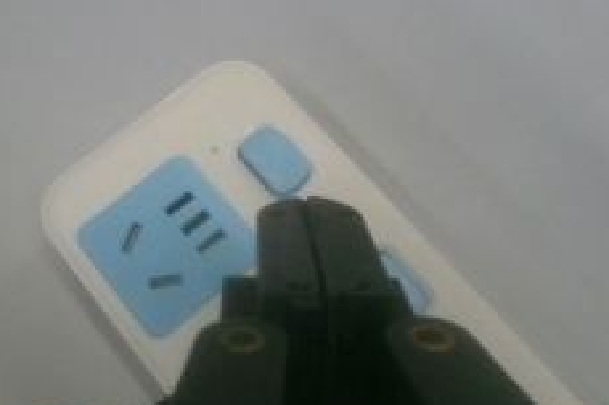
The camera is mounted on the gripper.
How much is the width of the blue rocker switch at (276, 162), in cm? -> Somewhere near 1.3 cm.
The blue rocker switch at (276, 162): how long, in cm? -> My estimate is 1.8 cm.
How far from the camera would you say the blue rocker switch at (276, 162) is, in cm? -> Looks like 14.4 cm.
